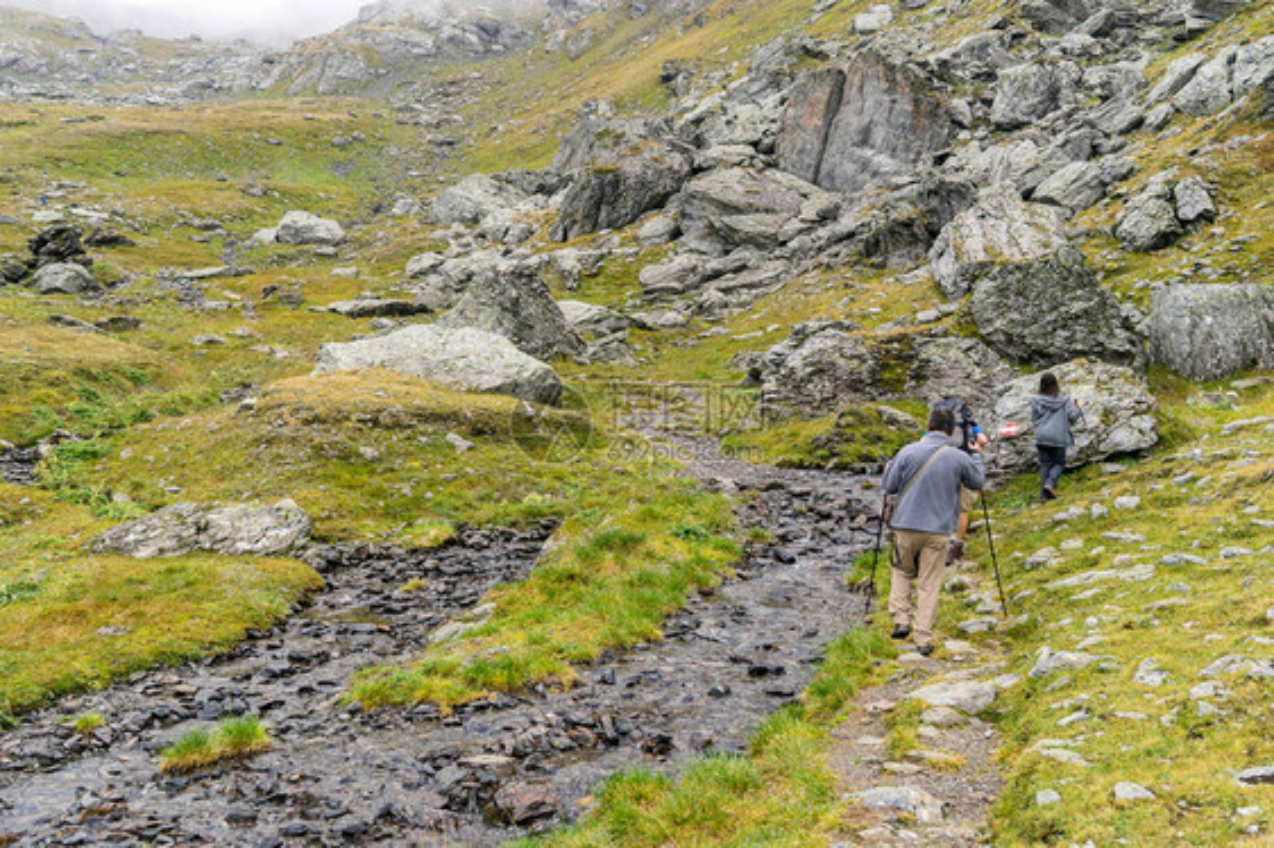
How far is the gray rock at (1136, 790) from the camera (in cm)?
671.3
